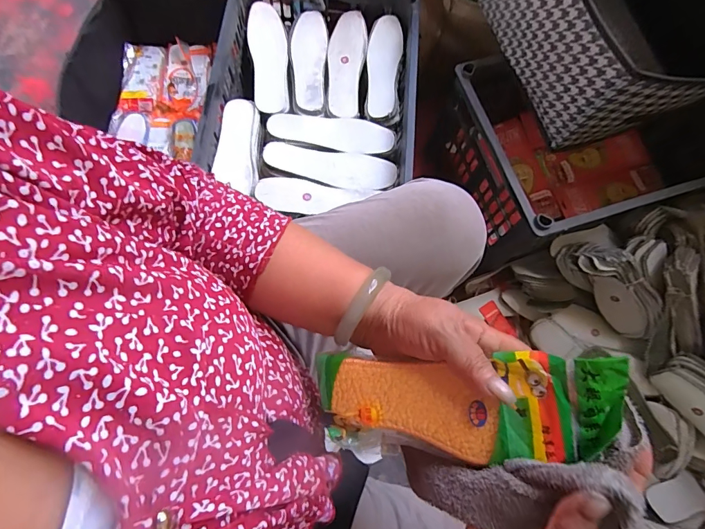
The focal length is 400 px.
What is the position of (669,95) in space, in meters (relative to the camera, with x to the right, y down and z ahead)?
(0.428, -0.228, 0.557)

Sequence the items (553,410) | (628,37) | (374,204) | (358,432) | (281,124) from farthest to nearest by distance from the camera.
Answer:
(628,37) > (281,124) > (374,204) > (358,432) > (553,410)

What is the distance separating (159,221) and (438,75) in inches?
32.31

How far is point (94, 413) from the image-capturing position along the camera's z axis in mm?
166

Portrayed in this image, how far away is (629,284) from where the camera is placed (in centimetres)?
72.3

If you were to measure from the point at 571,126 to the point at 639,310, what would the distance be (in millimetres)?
376

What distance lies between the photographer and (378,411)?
30.8cm

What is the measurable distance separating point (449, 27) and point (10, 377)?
893mm

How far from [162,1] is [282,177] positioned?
1.811 ft

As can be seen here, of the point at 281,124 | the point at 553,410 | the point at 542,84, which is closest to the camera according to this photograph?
the point at 553,410

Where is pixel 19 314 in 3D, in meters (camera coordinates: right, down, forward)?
(-0.130, 0.020, 0.154)

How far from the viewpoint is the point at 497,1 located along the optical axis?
0.69 metres

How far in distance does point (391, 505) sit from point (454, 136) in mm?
690

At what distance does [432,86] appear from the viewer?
951mm

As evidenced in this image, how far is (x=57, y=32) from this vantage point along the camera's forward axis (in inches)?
42.17

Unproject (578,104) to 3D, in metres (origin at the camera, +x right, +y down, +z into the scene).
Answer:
(0.334, -0.236, 0.606)

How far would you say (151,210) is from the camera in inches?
9.96

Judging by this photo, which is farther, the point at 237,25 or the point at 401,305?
the point at 237,25

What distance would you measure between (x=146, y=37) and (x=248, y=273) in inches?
35.78

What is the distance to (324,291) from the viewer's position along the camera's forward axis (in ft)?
1.04

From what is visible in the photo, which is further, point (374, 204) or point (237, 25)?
point (237, 25)

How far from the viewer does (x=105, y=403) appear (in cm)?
16.8

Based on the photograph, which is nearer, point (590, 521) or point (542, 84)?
point (590, 521)
